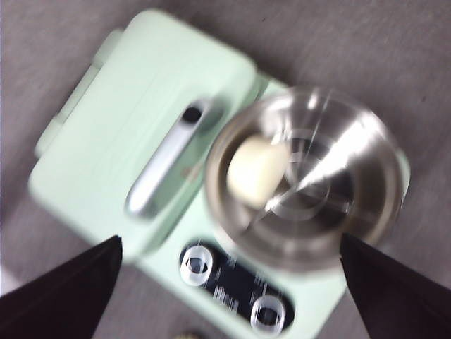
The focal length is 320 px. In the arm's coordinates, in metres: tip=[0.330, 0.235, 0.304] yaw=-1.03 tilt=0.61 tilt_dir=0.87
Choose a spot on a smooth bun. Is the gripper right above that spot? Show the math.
Smooth bun: pixel (257, 170)
Spot straight below the gripper: (269, 240)
Offset right in the picture ≈ -0.008 m
Offset up in the picture ≈ 0.055 m
Picture right, in the arm's axes = (cos(yaw), sin(yaw)) = (cos(-1.03), sin(-1.03)) = (0.515, -0.857)
Picture up, in the arm's axes = (-sin(yaw), cos(yaw)) = (0.857, 0.515)
Move = offset right × picture right + offset up × picture up = -0.008 × (0.515, -0.857) + 0.055 × (0.857, 0.515) = (0.043, 0.035) m
New position = tip + move = (0.330, 0.235) + (0.043, 0.035) = (0.373, 0.270) m
Length of the move = √(0.043² + 0.035²) = 0.055 m
Lined up (within 0.02 m)? 0.055 ≥ 0.02, so no
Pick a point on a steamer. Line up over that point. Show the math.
Steamer: pixel (366, 212)
Spot straight below the gripper: (269, 240)
Offset right in the picture ≈ 0.078 m
Offset up in the picture ≈ 0.023 m
Picture right, in the arm's axes = (cos(yaw), sin(yaw)) = (cos(-1.03), sin(-1.03)) = (0.515, -0.857)
Picture up, in the arm's axes = (-sin(yaw), cos(yaw)) = (0.857, 0.515)
Move = offset right × picture right + offset up × picture up = 0.078 × (0.515, -0.857) + 0.023 × (0.857, 0.515) = (0.060, -0.055) m
New position = tip + move = (0.330, 0.235) + (0.060, -0.055) = (0.390, 0.180) m
Length of the move = √(0.060² + (-0.055)²) = 0.081 m
Lined up before the move (within 0.02 m)? 0.081 ≥ 0.02, so no
